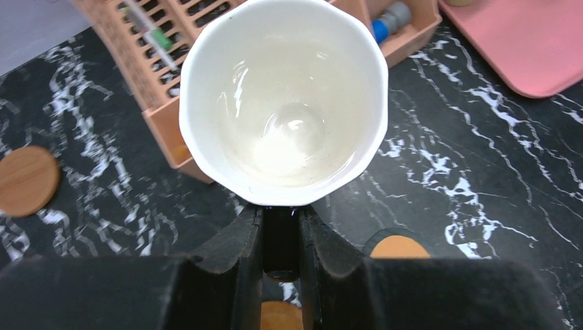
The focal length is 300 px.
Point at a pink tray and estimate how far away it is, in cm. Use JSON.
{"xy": [523, 32], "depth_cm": 35.6}
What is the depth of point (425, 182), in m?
0.332
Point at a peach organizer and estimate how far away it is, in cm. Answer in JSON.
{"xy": [181, 16], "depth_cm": 39.7}
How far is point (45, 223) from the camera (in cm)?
36.5
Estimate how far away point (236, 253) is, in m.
0.079
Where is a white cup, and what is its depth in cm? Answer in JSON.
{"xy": [284, 89], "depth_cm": 13.8}
